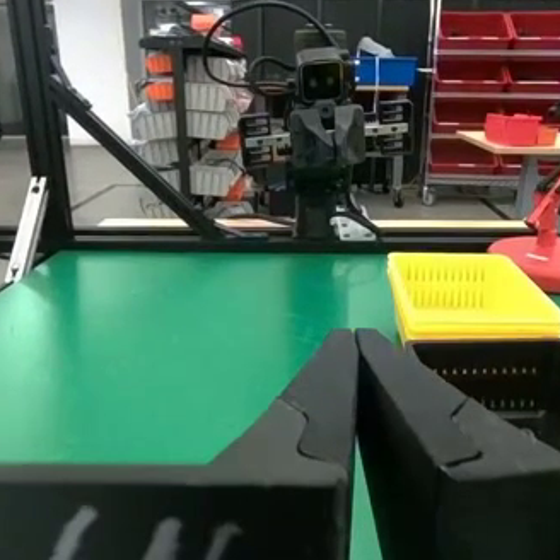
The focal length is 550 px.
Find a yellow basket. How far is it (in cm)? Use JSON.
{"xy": [468, 297], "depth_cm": 50.8}
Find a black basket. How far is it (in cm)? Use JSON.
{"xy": [531, 379], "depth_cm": 36.7}
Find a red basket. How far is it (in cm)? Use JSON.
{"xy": [547, 29], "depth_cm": 351.8}
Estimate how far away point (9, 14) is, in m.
0.666
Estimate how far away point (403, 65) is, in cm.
348.5
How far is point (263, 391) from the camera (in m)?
0.425
